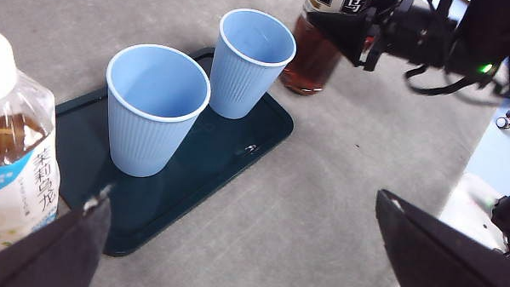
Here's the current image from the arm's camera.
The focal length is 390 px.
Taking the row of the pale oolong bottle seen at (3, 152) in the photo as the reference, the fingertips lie below it.
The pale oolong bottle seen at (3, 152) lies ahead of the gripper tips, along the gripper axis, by 5.3 centimetres.
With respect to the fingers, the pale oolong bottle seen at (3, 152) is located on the left.
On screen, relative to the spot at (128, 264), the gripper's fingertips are higher.
